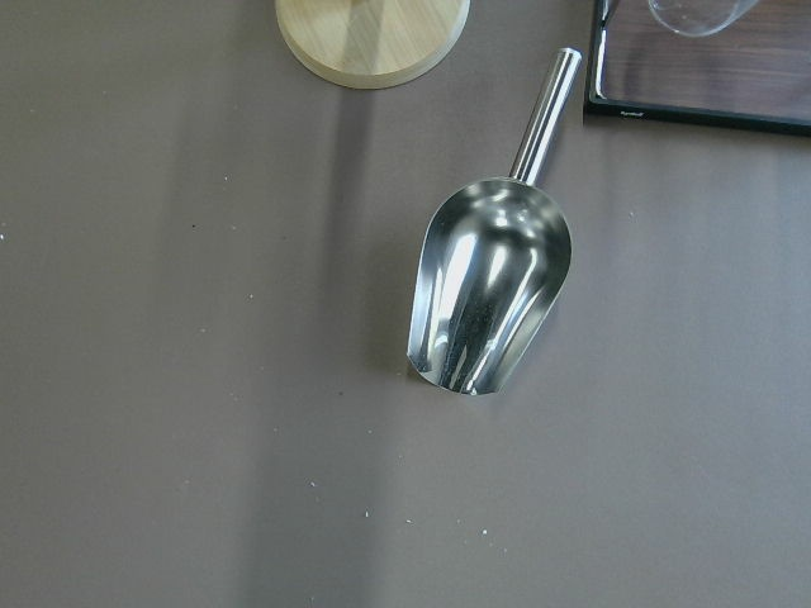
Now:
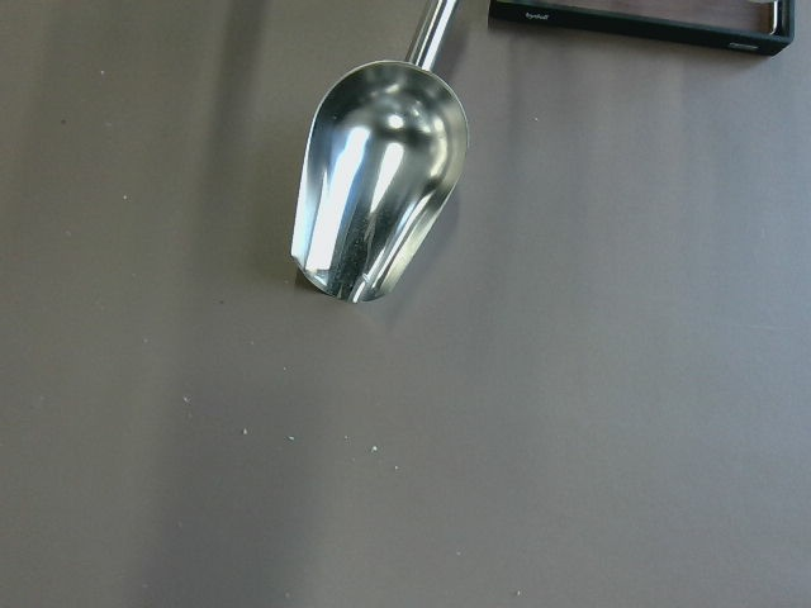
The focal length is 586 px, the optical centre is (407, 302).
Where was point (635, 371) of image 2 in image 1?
[732, 459]
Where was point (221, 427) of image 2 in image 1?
[345, 510]
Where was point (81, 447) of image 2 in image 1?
[222, 527]
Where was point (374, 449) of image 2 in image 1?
[484, 532]
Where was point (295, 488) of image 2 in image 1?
[414, 567]
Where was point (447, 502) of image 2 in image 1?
[554, 582]
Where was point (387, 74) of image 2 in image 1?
[493, 186]
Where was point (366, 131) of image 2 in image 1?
[474, 236]
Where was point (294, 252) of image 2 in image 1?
[409, 352]
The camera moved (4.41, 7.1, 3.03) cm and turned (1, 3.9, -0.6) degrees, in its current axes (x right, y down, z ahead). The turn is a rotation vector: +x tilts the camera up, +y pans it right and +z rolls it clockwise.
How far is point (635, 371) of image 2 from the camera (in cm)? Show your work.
Match in image 1: (732, 459)
Lens distortion: small
Without the rotation = (732, 459) rotated by (-1, -3.9, 0.6) degrees = (681, 468)
Shift in y = 468 − 371 = 97 px
Pixels from centre = 468 − 302 = 166 px
Depth = (focal length × move down − pixels from centre × move ahead) / shift = (586 × 7.1 − 166 × 3.03) / 97 = (4160.6 − 502.98) / 97 = 3657.62 / 97 = 37.7 cm
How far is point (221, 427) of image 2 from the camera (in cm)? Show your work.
Match in image 1: (345, 510)
Lens distortion: small
Without the rotation = (345, 510) rotated by (-1, -3.9, 0.6) degrees = (302, 523)
Shift in y = 523 − 427 = 96 px
Pixels from centre = 523 − 302 = 221 px
Depth = (focal length × move down − pixels from centre × move ahead) / shift = (586 × 7.1 − 221 × 3.03) / 96 = (4160.6 − 669.63) / 96 = 3490.97 / 96 = 36.4 cm
